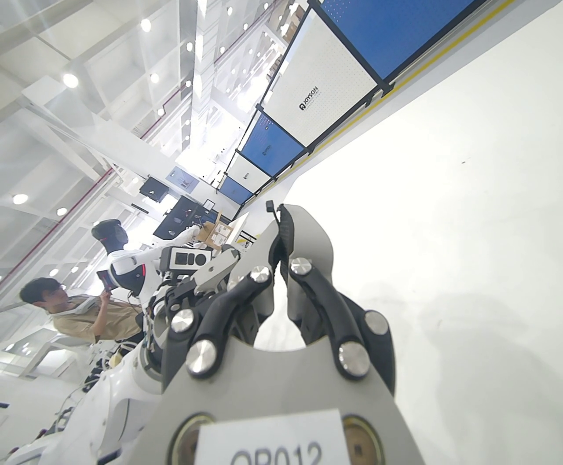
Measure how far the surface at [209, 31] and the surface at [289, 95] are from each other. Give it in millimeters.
4355 millimeters
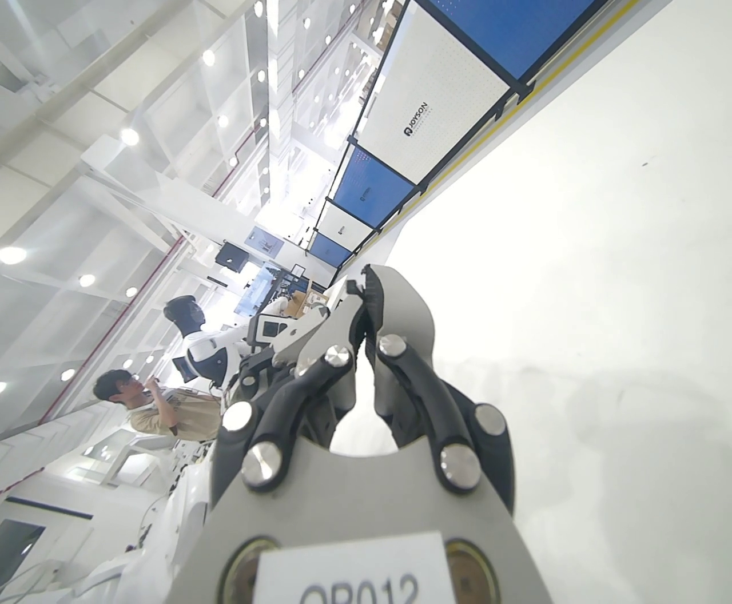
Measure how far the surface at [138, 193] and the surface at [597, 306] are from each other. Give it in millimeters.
5903 millimeters
